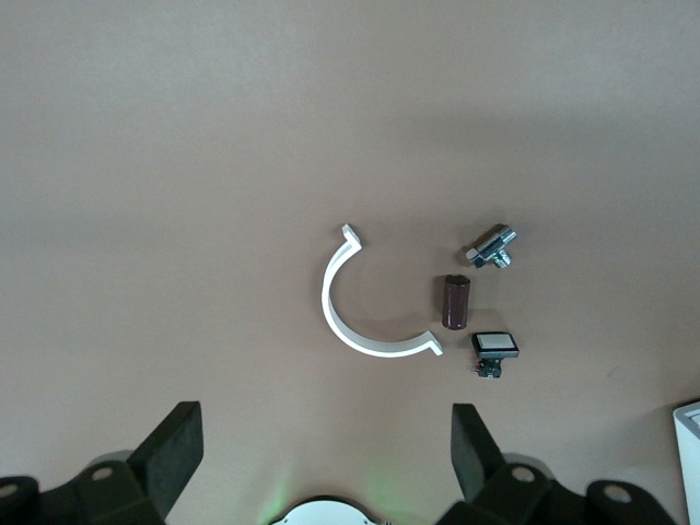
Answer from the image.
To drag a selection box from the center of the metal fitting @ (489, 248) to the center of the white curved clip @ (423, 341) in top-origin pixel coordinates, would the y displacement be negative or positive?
Positive.

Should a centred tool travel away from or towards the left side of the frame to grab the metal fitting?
Away from.

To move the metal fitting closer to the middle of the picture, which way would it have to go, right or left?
Left.

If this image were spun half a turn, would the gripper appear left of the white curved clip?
No.

